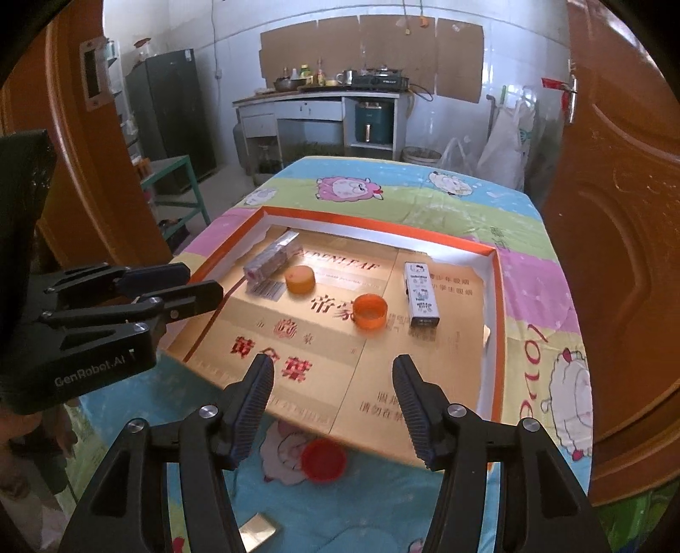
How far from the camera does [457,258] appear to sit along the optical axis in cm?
27.1

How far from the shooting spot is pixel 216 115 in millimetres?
2076

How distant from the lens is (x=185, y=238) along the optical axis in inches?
61.15

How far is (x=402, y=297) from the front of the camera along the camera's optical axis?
9.65 inches

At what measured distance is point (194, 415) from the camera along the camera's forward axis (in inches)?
2.74

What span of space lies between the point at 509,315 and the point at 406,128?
1858 mm

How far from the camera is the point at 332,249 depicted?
30.8 centimetres

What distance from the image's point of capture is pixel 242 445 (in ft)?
0.230

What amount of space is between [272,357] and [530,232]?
0.416m

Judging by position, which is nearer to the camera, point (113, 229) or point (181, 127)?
point (113, 229)

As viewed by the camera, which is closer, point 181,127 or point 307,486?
point 307,486

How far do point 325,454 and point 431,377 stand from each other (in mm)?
100

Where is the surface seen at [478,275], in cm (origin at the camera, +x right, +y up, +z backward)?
(15.7, 1.8, -25.8)

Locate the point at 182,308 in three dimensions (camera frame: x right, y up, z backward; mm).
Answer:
(-81, -9, -122)

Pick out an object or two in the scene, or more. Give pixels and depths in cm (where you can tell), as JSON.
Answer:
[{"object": "blurred red cap", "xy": [324, 459], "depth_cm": 14.9}, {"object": "white carton", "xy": [420, 296], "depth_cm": 22.8}, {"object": "small gold box", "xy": [257, 529]}, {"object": "kitchen counter", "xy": [315, 99], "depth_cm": 133.5}, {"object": "shallow orange-rimmed tray", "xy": [497, 297], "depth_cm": 21.4}, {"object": "long clear patterned box", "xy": [272, 257]}]

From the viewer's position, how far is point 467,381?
18.3cm

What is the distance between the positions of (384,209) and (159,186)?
8.678ft

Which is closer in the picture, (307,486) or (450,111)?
(307,486)
